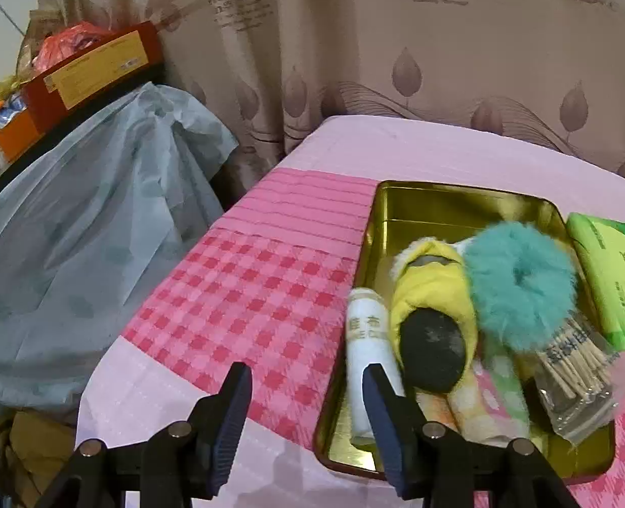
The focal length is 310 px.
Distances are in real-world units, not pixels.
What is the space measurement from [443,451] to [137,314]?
0.29 m

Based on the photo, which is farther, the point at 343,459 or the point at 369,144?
the point at 369,144

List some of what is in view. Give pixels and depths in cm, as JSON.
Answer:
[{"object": "yellow plush toy", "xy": [433, 297], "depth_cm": 15.7}, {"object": "gold tin tray", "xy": [443, 198], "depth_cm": 26.4}, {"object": "teal fluffy scrunchie", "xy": [522, 284], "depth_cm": 14.1}, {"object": "white rolled towel", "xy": [367, 342], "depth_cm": 15.1}]

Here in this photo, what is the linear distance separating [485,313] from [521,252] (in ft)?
0.16

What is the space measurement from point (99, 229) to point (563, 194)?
832mm

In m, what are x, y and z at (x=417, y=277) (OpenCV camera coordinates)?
(0.060, 0.012, 0.172)

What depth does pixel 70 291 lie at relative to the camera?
515mm

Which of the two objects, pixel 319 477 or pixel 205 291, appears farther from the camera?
pixel 205 291

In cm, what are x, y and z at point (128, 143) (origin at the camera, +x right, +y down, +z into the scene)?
(-40.1, -25.5, 56.9)

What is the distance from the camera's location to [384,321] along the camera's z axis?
16.1 centimetres

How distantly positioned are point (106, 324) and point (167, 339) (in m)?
0.48

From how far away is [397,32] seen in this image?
391 millimetres

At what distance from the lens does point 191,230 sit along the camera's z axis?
29.00 inches

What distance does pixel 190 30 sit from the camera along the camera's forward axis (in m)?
0.52

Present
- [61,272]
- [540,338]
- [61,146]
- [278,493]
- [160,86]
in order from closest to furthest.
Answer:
[540,338] < [278,493] < [61,146] < [61,272] < [160,86]

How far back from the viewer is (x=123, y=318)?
0.61 m

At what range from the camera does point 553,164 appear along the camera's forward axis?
13.65 inches

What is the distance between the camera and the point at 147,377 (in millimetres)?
219
